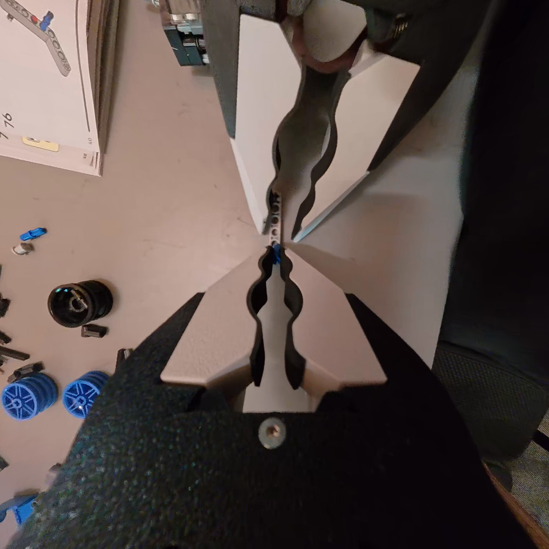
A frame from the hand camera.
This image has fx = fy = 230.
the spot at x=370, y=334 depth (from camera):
7.8 cm
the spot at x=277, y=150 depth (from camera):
12.0 cm
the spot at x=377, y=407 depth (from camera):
5.8 cm
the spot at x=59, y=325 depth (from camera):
18.1 cm
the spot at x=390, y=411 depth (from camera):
5.8 cm
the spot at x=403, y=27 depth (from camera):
8.0 cm
